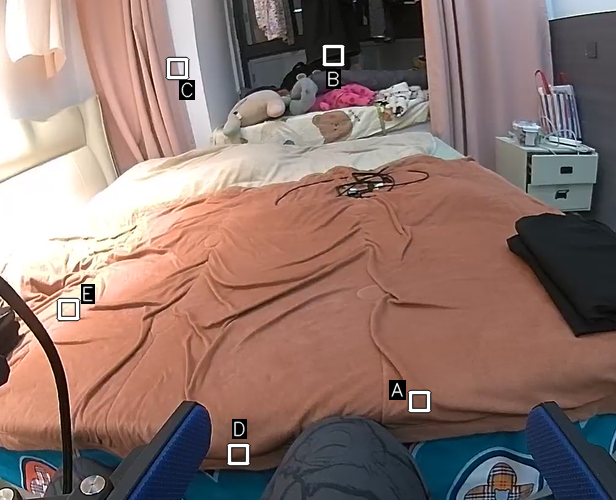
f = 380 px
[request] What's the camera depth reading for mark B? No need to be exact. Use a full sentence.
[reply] In camera coordinates, mark B has a depth of 1.6m.
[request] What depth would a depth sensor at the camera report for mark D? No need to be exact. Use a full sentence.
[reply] Looking through the camera, mark D is about 0.4m away.
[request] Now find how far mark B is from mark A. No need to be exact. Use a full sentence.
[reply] The actual distance between mark A and mark B is close to 1.6m.
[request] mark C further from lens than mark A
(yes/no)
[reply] yes
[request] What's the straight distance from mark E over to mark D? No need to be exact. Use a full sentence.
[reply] The distance from mark E to mark D is 0.5m.
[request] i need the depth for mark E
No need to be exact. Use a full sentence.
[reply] The z-distance from the camera to mark E is 0.7m.
